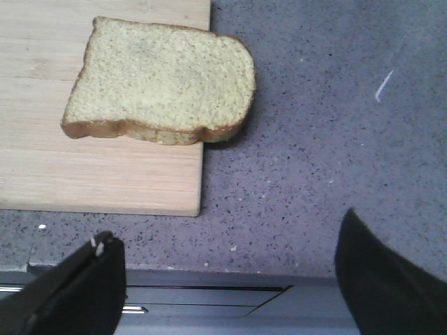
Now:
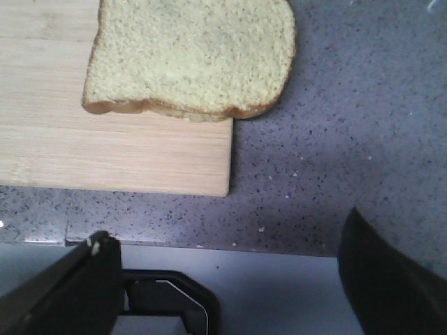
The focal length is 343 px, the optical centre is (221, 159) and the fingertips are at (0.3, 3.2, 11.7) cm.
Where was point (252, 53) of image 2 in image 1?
[219, 86]
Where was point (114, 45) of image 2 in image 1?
[96, 78]
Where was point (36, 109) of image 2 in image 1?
[16, 134]
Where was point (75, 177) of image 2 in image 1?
[47, 194]
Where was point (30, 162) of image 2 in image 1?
[2, 181]
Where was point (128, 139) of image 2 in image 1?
[102, 160]
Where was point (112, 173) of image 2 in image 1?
[84, 190]
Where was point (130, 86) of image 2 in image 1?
[108, 110]
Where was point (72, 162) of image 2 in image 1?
[45, 180]
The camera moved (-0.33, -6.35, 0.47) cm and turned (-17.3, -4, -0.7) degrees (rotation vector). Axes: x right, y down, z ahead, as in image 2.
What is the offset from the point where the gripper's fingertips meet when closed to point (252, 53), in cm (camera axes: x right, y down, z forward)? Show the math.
Match in image 1: (219, 86)
Lens distortion: small
With the camera's turn undone = (219, 86) rotated by (17.3, 4, 0.7) degrees = (246, -34)
Parallax in y = -34 - 53 = -87 px
Pixels from centre = -34 - 159 = -193 px
Depth = (focal length × move down - pixels from centre × move ahead) / parallax = (343 × (-6.35) - (-193) × 0.47) / (-87) = (-2178.05 - (-90.71)) / (-87) = -2087.34 / (-87) = 24.0 cm
Right of the camera = (x - centre x) × depth / focal length = (252 - 221) × 24.0 / 343 = 2.2 cm
Down from the camera = (y - centre y) × depth / focal length = (53 - 159) × 24.0 / 343 = -7.4 cm
From the fingertips = (right, down, depth) - fingertips = (2.2, -7.4, 24.0) - (0.3, 3.2, 11.7) = (1.9, -10.6, 12.3) cm
Between the fingers? no
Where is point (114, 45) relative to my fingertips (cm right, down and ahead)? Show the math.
Match in image 1: (96, 78)
Lens distortion: small
With the camera's turn undone = (96, 78) rotated by (17.3, 4, 0.7) degrees = (110, -42)
Parallax in y = -42 - 45 = -87 px
Pixels from centre = -42 - 159 = -201 px
Depth = (focal length × move down - pixels from centre × move ahead) / parallax = (343 × (-6.35) - (-201) × 0.47) / (-87) = (-2178.05 - (-94.47)) / (-87) = -2083.58 / (-87) = 23.9 cm
Right of the camera = (x - centre x) × depth / focal length = (114 - 221) × 23.9 / 343 = -7.5 cm
Down from the camera = (y - centre y) × depth / focal length = (45 - 159) × 23.9 / 343 = -7.9 cm
From the fingertips = (right, down, depth) - fingertips = (-7.5, -7.9, 23.9) - (0.3, 3.2, 11.7) = (-7.8, -11.1, 12.2) cm
Between the fingers? no
